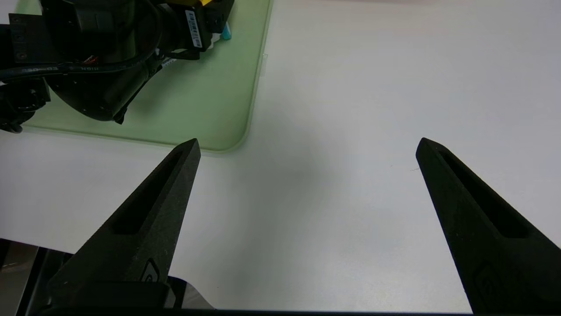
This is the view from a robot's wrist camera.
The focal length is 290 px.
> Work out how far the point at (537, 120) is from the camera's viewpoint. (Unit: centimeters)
30.5 centimetres
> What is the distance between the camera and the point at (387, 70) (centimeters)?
33.7 centimetres
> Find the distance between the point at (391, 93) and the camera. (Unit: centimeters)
33.1 centimetres
